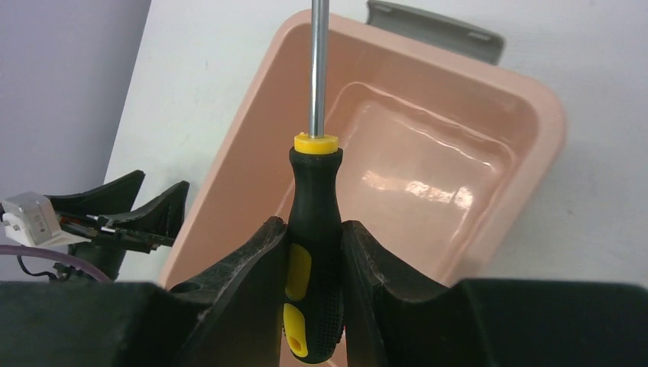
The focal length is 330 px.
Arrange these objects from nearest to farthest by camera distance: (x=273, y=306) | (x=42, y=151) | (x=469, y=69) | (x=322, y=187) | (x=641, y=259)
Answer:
(x=273, y=306) → (x=322, y=187) → (x=469, y=69) → (x=641, y=259) → (x=42, y=151)

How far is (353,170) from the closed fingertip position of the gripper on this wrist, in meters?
0.230

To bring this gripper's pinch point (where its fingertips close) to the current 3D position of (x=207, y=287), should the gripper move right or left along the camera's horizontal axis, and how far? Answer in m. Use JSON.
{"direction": "left", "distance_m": 0.021}

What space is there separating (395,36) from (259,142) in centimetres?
14.4

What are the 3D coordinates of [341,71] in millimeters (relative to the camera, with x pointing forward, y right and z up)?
(311, 19, 105)

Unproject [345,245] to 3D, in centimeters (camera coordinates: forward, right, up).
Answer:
(12.0, 0.8, -2.3)

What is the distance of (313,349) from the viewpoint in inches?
5.45

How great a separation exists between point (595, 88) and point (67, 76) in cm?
73.6

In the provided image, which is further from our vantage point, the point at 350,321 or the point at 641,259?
the point at 641,259

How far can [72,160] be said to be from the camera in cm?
60.5

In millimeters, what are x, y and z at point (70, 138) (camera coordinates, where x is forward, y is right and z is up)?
(592, -453, 81)

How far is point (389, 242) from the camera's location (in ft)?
1.137

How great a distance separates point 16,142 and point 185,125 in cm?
27.9

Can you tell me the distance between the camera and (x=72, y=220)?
0.360 meters

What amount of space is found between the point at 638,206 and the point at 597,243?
40 millimetres

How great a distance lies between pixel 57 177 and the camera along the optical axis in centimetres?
59.2

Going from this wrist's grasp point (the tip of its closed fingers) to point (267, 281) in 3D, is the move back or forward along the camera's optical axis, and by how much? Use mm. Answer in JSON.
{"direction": "back", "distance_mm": 59}

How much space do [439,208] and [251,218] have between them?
189 millimetres

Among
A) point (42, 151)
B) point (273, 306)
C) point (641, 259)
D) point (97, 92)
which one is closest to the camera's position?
point (273, 306)

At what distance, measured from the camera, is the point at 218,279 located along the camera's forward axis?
0.078 metres

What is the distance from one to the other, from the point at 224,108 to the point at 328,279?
0.414 metres

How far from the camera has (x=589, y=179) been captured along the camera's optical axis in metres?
0.275

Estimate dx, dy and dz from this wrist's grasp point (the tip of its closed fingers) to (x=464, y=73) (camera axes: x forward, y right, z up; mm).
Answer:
(44, 87, 83)

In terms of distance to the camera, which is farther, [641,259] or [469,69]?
[641,259]

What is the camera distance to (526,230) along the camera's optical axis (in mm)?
292

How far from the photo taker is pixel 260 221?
1.163 ft
